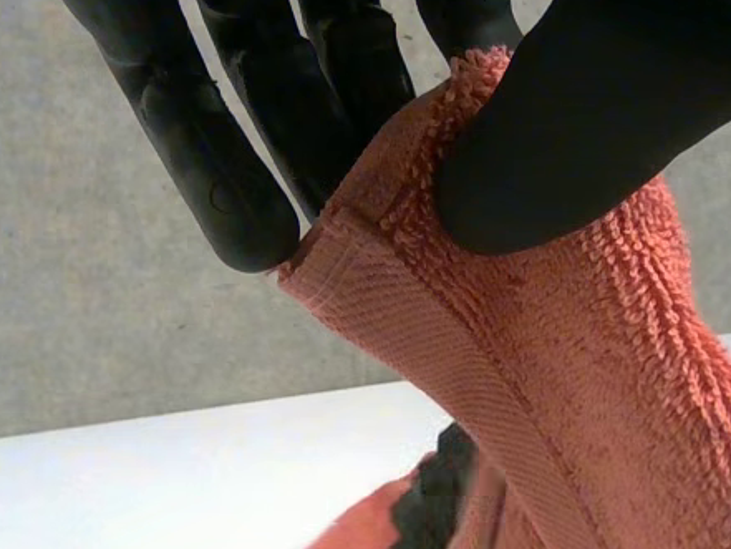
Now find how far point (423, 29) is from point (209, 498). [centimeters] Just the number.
56.6
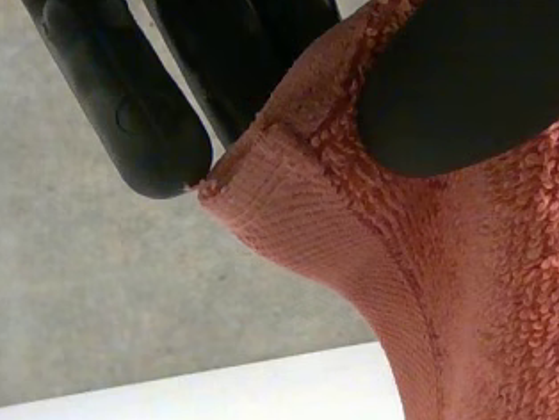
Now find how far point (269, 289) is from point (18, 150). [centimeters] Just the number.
29.7
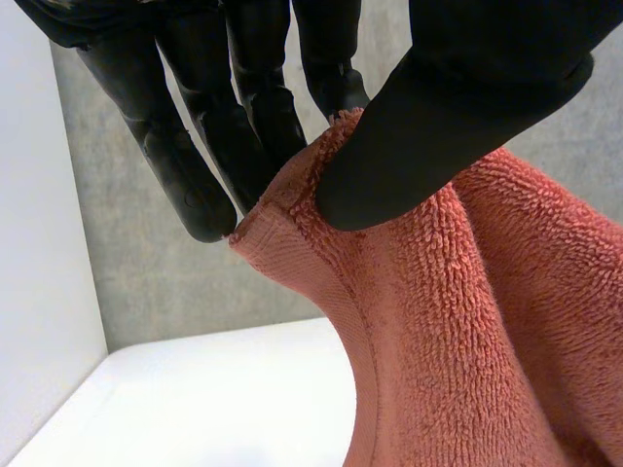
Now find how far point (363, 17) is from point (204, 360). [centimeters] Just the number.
68.7
